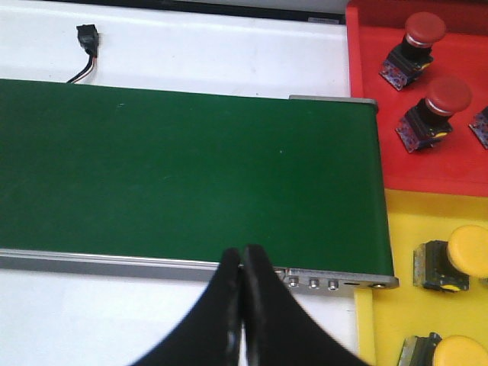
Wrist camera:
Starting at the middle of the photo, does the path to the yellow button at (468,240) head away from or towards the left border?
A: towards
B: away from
B
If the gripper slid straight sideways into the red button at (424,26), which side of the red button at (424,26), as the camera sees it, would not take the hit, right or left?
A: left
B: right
B
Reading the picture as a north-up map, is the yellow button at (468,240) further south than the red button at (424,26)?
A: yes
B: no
A
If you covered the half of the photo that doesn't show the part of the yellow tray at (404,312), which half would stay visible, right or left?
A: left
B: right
B
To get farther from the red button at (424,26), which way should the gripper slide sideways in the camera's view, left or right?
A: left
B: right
A
